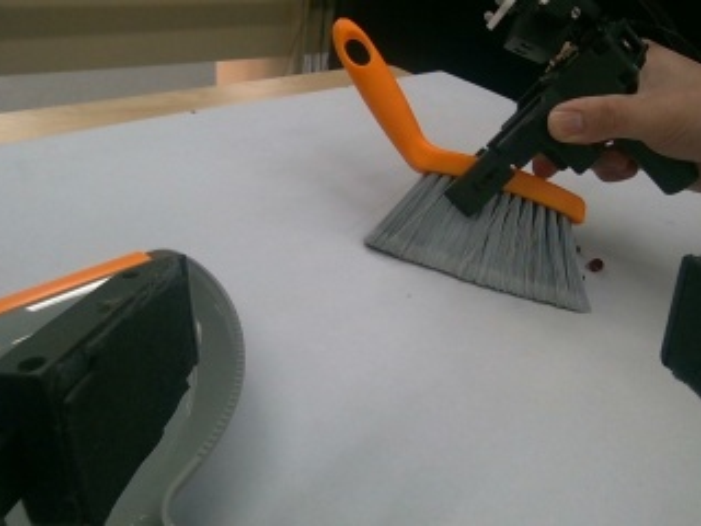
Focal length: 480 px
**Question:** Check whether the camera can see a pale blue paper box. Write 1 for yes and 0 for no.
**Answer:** 0

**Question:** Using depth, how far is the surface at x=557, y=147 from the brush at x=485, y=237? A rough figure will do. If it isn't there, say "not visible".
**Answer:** ~0.07 metres

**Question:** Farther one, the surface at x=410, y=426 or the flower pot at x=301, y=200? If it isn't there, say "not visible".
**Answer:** not visible

